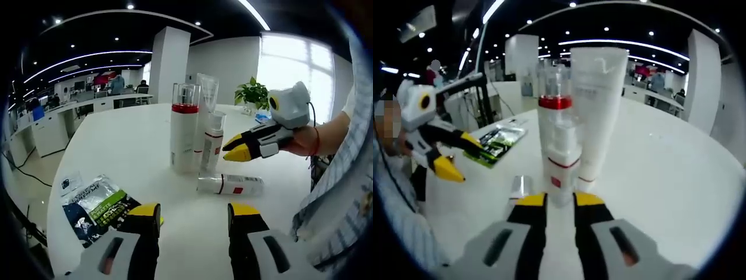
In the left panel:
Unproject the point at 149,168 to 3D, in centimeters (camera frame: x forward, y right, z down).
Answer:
(23.6, -8.6, 4.3)

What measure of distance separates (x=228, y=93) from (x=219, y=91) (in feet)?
0.96

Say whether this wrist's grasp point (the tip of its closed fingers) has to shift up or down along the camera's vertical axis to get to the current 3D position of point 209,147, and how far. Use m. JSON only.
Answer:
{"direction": "up", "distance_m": 0.051}

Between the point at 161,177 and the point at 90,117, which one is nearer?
the point at 161,177

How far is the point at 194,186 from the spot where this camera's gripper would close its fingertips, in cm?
8.5

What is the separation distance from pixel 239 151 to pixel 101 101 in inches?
92.40

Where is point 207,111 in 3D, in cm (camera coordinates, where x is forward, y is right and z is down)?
(22.3, 2.8, -6.8)

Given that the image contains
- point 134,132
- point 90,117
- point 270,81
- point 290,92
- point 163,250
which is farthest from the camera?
point 270,81

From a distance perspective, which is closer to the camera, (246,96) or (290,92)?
(290,92)

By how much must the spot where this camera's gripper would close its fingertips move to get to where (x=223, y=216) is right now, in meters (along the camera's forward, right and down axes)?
(0.028, 0.048, 0.048)

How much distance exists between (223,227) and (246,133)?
18.1 cm

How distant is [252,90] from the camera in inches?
37.79

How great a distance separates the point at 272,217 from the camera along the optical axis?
0.476 feet

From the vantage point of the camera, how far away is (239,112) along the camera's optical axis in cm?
108.2

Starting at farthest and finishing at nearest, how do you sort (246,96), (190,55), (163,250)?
(190,55) → (246,96) → (163,250)

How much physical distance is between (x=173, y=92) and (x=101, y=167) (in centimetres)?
21.6

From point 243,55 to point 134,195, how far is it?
3.07 meters

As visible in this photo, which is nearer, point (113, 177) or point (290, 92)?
point (290, 92)

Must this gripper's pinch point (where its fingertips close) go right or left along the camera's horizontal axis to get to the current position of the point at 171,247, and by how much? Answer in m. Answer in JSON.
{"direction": "left", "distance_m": 0.022}

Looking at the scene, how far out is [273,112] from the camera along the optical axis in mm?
190

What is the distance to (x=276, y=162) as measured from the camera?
0.30 metres

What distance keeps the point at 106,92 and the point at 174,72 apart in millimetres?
2383

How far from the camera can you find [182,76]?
2671mm

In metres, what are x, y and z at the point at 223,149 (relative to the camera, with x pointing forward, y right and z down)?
(0.249, 0.066, 0.004)

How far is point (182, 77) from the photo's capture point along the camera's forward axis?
2674mm

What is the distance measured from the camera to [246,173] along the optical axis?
249 millimetres

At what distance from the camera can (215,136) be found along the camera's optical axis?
0.21 m
